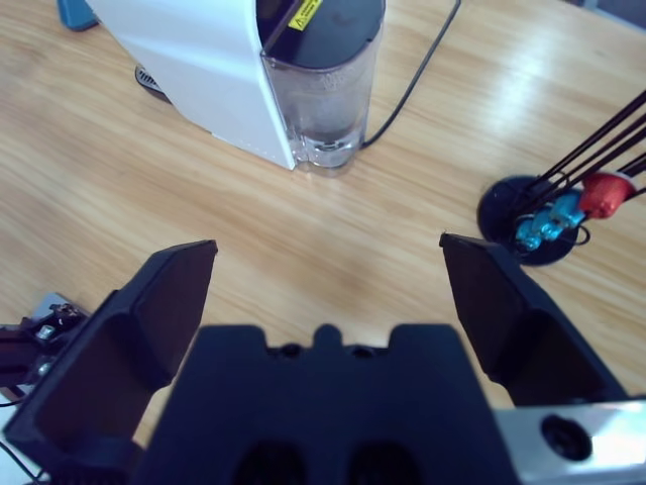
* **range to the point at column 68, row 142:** 41.3 centimeters
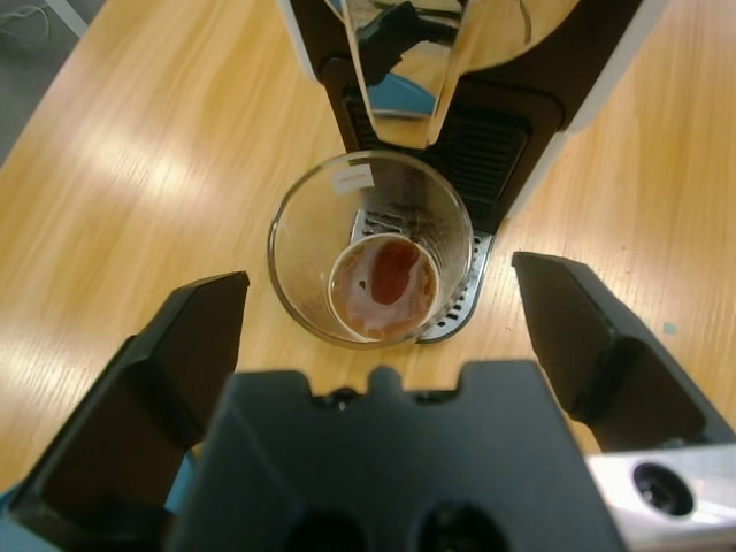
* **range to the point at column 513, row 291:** 21.7 centimeters
